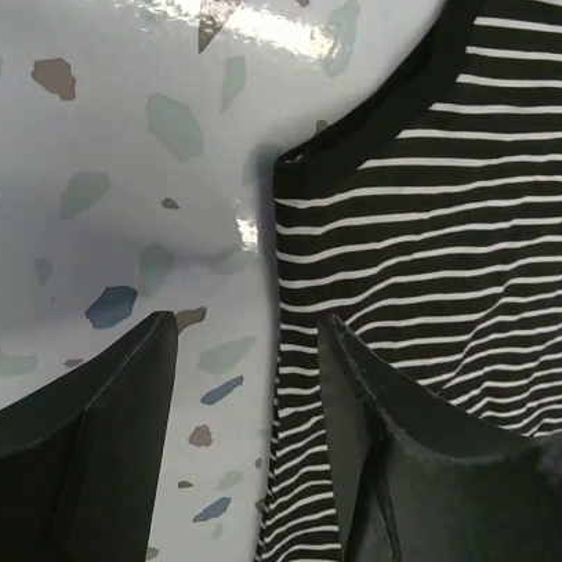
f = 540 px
1. Is the gripper going to be short of the striped cloth seen at column 501, row 224 even after moving 2.7 cm in the direction it points? Write 1 for yes and 0 for no.
1
2. distance left right from fingers to the striped cloth seen at column 501, row 224?
9.8 cm to the right
